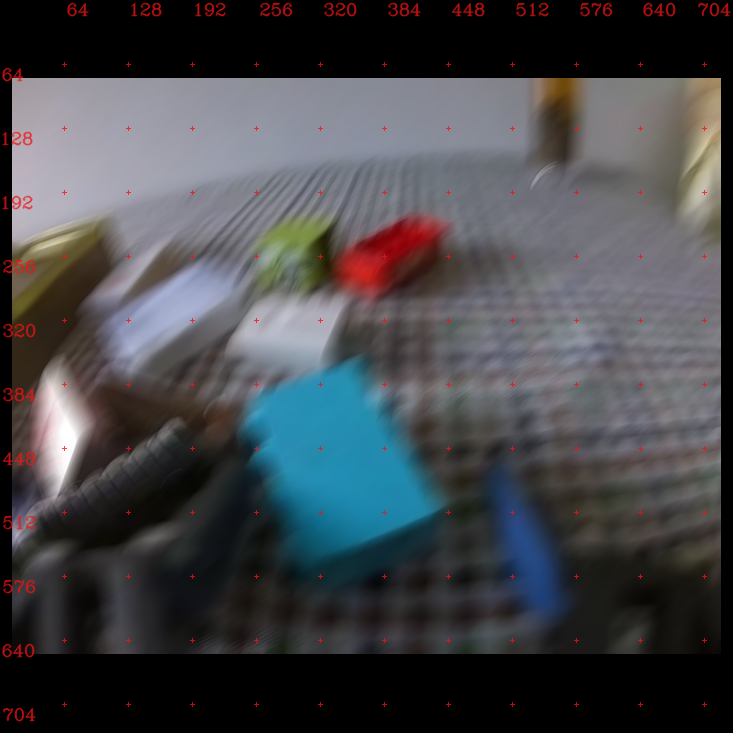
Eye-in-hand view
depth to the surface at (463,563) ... 10.8 cm
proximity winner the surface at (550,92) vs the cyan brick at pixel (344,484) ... the cyan brick at pixel (344,484)
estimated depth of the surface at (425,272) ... 23.3 cm
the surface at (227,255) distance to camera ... 28.3 cm
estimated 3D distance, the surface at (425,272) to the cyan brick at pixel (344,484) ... 16.5 cm
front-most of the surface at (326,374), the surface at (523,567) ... the surface at (523,567)
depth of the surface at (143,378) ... 17.5 cm
